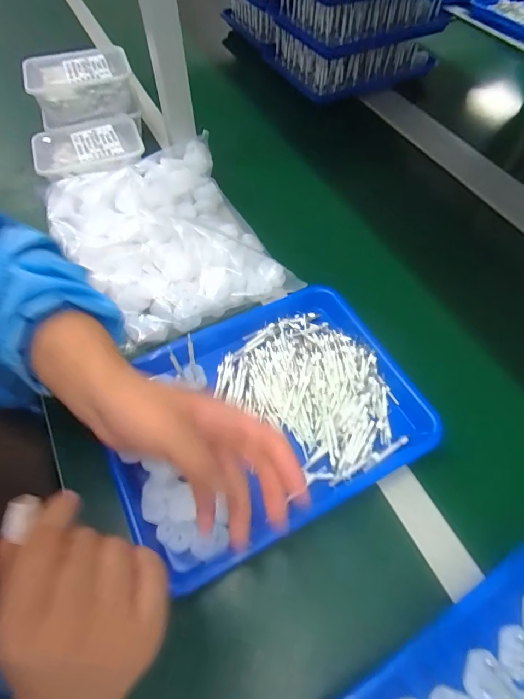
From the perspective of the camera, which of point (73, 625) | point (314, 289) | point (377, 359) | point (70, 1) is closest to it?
point (73, 625)

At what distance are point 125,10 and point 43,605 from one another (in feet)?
5.629

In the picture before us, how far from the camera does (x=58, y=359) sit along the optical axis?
321 mm

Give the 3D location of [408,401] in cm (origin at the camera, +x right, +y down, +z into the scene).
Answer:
(16.9, 6.0, 47.1)

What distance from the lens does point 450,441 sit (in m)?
0.739

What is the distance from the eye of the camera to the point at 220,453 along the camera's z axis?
0.284m

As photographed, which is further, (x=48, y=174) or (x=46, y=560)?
(x=48, y=174)

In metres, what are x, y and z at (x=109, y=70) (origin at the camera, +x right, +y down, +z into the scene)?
(-0.249, -0.454, 0.664)

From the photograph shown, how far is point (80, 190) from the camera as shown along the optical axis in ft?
1.978

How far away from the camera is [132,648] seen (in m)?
0.226

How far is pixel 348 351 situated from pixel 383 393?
0.063 meters

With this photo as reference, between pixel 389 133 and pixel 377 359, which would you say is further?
pixel 389 133

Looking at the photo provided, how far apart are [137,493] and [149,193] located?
1.423 ft

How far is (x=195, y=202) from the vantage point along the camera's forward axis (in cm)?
63.3

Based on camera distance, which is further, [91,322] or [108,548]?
[91,322]

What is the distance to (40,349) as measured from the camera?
324mm

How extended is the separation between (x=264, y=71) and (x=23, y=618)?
1.050 m

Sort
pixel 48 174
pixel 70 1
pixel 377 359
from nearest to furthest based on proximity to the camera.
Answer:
1. pixel 377 359
2. pixel 48 174
3. pixel 70 1

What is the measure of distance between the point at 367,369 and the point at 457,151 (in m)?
0.532

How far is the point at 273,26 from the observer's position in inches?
35.40

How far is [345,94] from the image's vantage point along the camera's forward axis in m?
0.822

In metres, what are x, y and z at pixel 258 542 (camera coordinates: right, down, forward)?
(-0.003, 0.177, 0.374)

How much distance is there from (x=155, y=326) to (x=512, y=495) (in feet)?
2.062
